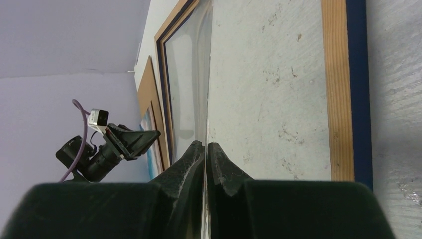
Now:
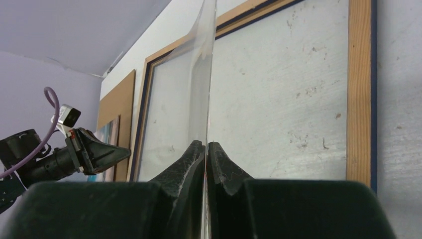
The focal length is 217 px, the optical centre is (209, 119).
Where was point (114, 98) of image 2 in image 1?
[144, 87]
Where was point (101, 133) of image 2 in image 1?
[145, 120]
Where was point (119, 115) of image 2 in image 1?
[151, 100]
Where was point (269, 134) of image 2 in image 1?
[250, 80]
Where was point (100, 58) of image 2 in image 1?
[124, 54]
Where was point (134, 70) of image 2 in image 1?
[149, 56]
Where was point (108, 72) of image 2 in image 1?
[136, 65]
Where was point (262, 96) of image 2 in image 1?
[237, 43]
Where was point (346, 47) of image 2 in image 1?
out of view
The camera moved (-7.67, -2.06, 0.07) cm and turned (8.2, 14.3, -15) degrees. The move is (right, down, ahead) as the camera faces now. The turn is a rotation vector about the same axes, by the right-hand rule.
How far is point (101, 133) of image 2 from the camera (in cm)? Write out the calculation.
Same point in image 1: (145, 120)
Lens distortion: small
Without the rotation = (145, 120) rotated by (-8.2, -14.3, 15) degrees = (78, 127)
Shift in x = 78 - 101 = -23 px
Pixels from centre = 78 - 209 = -131 px
Depth = (focal length · move right - pixels from centre · move ahead) / shift = (217 · (-7.67) - (-131) · 0.07) / (-23) = (-1664.39 - (-9.17)) / (-23) = -1655.22 / (-23) = 72.0 cm
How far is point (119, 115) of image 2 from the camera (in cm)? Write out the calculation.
Same point in image 1: (151, 100)
Lens distortion: small
Without the rotation = (151, 100) rotated by (-8.2, -14.3, 15) degrees = (92, 107)
Shift in x = 92 - 119 = -27 px
Pixels from centre = 92 - 209 = -117 px
Depth = (focal length · move right - pixels from centre · move ahead) / shift = (217 · (-7.67) - (-117) · 0.07) / (-27) = (-1664.39 - (-8.19)) / (-27) = -1656.2 / (-27) = 61.3 cm
